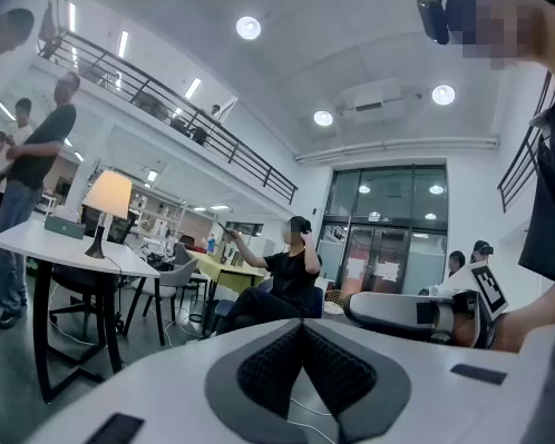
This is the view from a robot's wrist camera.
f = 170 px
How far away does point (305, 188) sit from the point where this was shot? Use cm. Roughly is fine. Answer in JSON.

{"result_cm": 573}

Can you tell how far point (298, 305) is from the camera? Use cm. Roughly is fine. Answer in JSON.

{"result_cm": 108}

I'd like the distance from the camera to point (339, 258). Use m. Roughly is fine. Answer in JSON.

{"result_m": 4.40}

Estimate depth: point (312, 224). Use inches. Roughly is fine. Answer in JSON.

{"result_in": 201}

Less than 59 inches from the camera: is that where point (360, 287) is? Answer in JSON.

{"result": false}

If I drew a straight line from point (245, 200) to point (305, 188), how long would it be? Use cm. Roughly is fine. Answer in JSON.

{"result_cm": 213}

